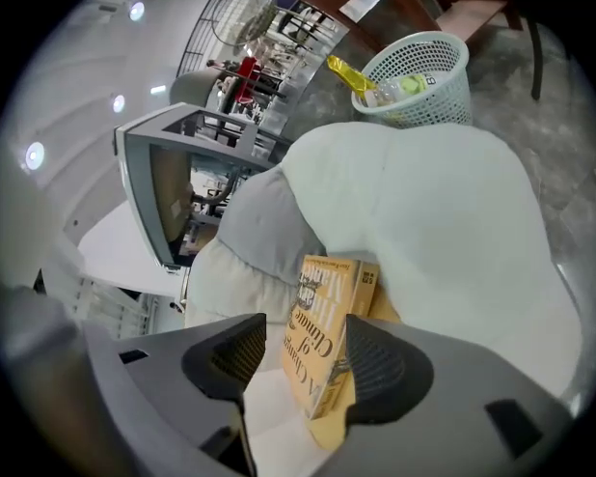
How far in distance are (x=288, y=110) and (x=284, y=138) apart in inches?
5.43

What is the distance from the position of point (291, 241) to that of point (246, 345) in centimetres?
25.3

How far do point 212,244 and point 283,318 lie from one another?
304mm

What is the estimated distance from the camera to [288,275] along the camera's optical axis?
0.353 meters

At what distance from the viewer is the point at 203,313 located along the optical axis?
1.274 ft

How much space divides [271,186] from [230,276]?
0.263m

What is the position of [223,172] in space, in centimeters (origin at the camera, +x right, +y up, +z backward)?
(-86.5, 76.6, -151.1)

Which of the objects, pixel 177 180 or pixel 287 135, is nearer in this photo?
pixel 177 180

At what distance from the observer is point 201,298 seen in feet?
1.285

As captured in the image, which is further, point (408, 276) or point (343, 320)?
point (343, 320)

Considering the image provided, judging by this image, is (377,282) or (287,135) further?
(287,135)

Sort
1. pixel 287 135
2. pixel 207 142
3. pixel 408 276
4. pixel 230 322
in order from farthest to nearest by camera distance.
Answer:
pixel 287 135, pixel 207 142, pixel 408 276, pixel 230 322

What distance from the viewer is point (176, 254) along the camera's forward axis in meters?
0.672

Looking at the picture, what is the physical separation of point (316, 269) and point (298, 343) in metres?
0.142

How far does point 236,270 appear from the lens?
14.96 inches

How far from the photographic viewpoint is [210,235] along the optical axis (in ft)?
7.384

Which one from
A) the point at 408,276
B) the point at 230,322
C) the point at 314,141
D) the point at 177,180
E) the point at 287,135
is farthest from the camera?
the point at 287,135

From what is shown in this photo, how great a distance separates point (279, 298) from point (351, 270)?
274 millimetres

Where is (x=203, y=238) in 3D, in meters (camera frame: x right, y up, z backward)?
(-1.550, 0.014, -2.179)

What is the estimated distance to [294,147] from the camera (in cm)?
28.3

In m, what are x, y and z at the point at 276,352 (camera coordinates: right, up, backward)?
(-0.064, -0.328, -0.352)

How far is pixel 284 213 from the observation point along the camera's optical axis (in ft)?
1.013

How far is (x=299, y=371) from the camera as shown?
0.201 metres
